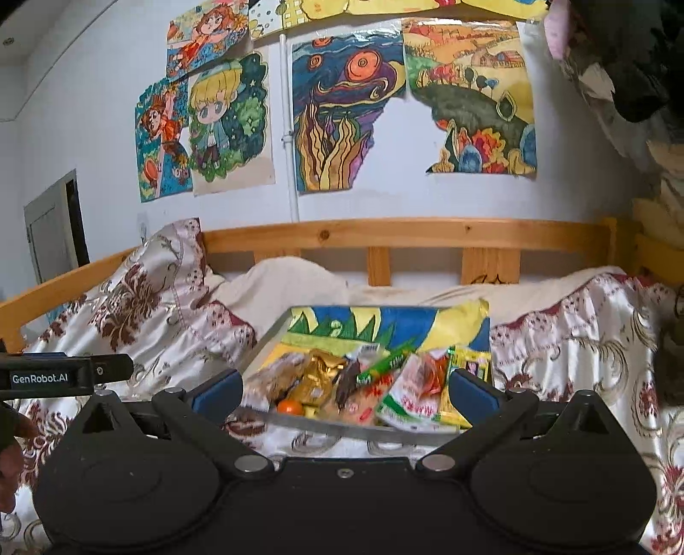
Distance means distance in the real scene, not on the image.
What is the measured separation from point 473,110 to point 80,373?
0.704 m

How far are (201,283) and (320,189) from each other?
1.078 feet

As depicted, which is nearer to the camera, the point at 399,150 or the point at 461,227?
the point at 461,227

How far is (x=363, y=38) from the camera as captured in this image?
52.8cm

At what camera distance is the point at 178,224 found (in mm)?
660

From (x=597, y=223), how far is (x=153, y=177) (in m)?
1.137

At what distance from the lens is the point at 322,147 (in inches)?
25.24

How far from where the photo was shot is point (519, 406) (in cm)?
7.6

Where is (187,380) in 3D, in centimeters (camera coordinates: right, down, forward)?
(-23.1, 12.5, 41.4)

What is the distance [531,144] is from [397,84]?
0.301 meters

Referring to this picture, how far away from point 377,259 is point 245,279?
0.269 metres

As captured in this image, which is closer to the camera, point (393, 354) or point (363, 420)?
point (363, 420)

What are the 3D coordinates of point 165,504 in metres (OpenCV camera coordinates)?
(-0.030, 0.035, 0.038)

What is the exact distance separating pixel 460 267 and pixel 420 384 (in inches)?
12.73

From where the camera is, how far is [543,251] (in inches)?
21.11

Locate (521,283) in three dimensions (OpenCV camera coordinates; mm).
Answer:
(347, -22, 568)

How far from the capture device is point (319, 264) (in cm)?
67.8

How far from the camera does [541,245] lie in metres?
0.522

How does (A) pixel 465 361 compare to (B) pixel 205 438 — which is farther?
(A) pixel 465 361

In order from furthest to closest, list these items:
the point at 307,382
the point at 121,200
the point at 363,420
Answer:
the point at 121,200 > the point at 307,382 > the point at 363,420

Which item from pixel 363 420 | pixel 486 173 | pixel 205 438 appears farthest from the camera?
pixel 486 173

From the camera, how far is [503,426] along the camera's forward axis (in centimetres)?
6.7

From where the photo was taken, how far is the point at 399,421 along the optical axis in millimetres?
315
